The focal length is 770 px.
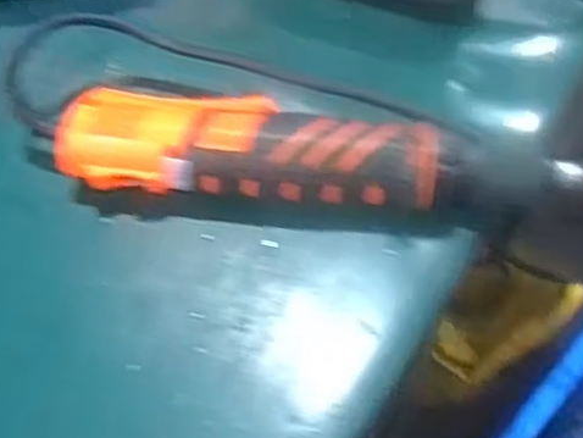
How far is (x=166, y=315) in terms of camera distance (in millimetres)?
373

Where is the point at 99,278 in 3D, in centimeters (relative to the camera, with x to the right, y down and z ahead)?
(-9.6, 2.9, 38.1)

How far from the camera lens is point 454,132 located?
0.35m

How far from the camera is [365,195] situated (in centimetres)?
35.9

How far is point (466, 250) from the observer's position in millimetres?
365

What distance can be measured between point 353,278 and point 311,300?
22mm

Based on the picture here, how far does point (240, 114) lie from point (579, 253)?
0.57 m

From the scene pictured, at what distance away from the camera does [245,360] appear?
14.06 inches

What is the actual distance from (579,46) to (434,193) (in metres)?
0.14

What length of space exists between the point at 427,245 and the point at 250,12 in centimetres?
17.6

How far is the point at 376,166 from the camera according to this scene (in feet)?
1.15

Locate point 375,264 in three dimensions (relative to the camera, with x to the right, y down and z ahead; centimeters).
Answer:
(3.9, 2.1, 37.0)

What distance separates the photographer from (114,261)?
15.09 inches

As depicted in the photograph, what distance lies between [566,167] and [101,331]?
0.23 m

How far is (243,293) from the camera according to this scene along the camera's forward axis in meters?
0.38

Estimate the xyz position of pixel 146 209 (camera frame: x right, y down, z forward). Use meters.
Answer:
(-0.073, -0.005, 0.382)

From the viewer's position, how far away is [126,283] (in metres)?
0.38
